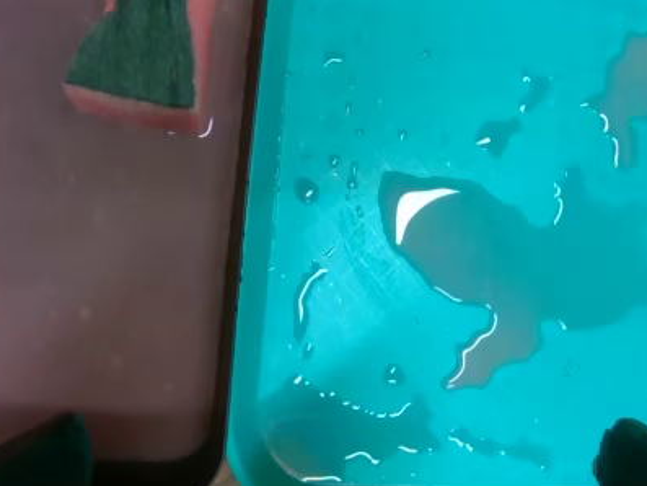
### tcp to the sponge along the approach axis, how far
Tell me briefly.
Approx. 14.4 centimetres.

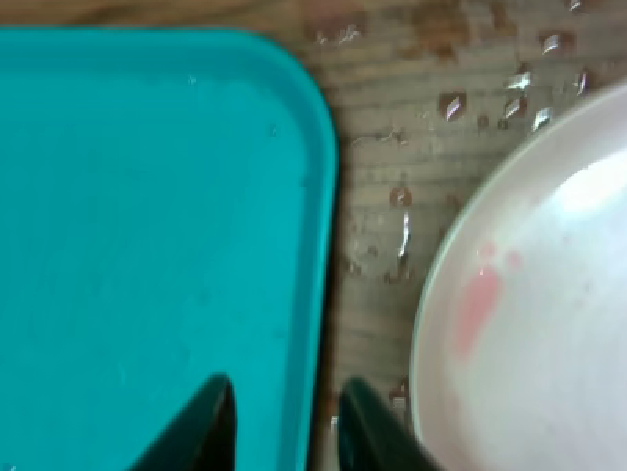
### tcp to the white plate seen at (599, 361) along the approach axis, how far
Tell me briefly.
Approx. 5.2 centimetres.

